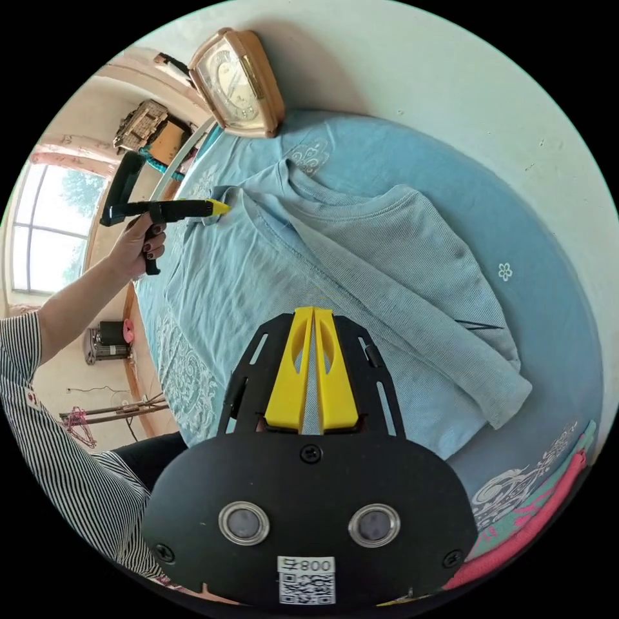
Question: How far is point column 267, row 195 from where the picture was taken?
a) 41.1 centimeters
b) 21.1 centimeters
Answer: a) 41.1 centimeters

Question: Pick the farther one: point column 275, row 302 or point column 458, row 311.
a) point column 275, row 302
b) point column 458, row 311
Answer: a) point column 275, row 302

Question: Depth check: is point column 151, row 339 in front of point column 433, row 284 from the camera's point of view?
a) Yes
b) No
Answer: b) No

Question: From point column 323, row 172, how far is point column 267, row 195?
a) 15.9 centimeters
b) 26.6 centimeters
Answer: a) 15.9 centimeters

Question: In terms of depth, which comes first from the camera: point column 323, row 172 or point column 418, row 273?
a) point column 418, row 273
b) point column 323, row 172
Answer: a) point column 418, row 273

